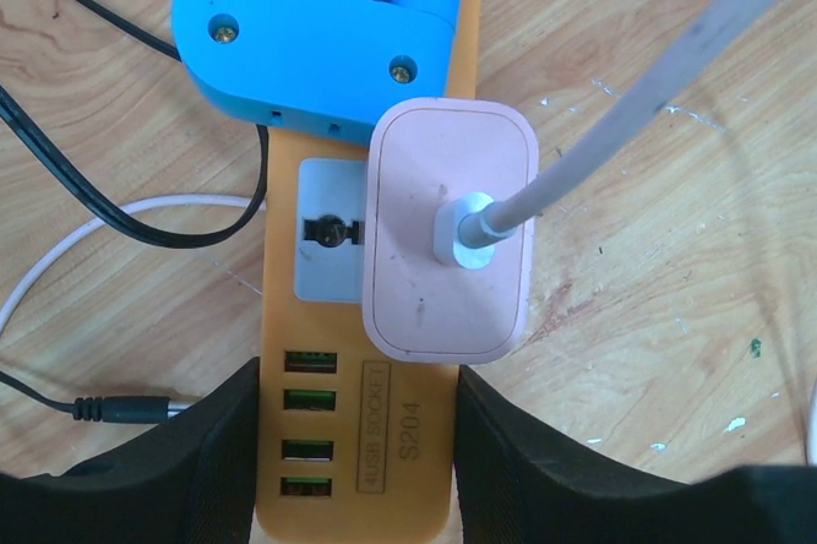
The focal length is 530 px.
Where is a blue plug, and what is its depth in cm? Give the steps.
Pixel: (325, 55)
Edges: (189, 72), (448, 72)
Span in pixels = 448 - 189 = 259 px
True span ≈ 5.1 cm
Distance from the camera = focal length * true span / span in pixels = 530 * 5.1 / 259 = 10.4 cm
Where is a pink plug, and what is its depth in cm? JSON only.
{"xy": [447, 233], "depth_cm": 8.3}
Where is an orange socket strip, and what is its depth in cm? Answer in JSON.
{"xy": [392, 429], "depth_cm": 12.2}
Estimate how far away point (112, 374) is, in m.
0.161
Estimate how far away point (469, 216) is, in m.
0.080
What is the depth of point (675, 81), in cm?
5.3
